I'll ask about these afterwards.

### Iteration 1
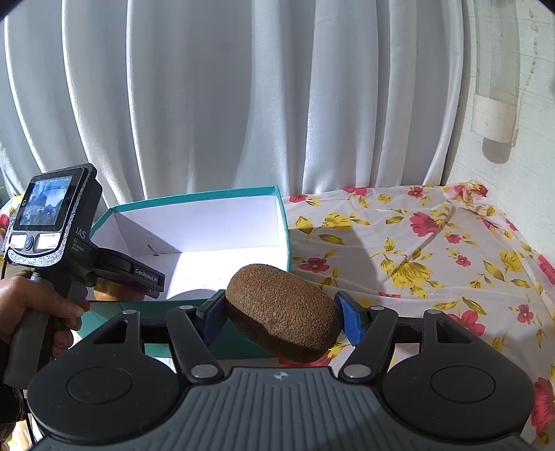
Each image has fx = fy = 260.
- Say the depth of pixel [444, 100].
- Roughly 18.0 inches.

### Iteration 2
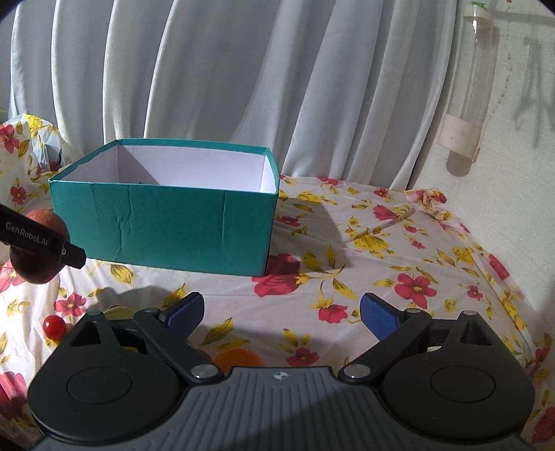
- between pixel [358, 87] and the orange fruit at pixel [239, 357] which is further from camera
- Pixel [358, 87] is more distant.
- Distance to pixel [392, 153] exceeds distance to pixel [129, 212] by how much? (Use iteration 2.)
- Approximately 15.8 inches.
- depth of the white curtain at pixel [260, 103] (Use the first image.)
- About 17.3 inches from the camera.
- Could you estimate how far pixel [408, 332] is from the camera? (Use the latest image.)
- Roughly 2.8 inches from the viewpoint.
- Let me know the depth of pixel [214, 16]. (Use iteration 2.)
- It's 14.9 inches away.
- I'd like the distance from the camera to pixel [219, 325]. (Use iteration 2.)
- It's about 9.4 inches away.
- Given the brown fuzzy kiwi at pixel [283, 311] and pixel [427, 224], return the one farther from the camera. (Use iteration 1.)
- Pixel [427, 224], it's more distant.
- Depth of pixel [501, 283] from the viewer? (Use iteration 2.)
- The camera is 14.2 inches from pixel [501, 283].
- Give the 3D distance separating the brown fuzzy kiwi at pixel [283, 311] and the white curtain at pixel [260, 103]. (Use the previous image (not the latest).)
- I get 16.8 inches.
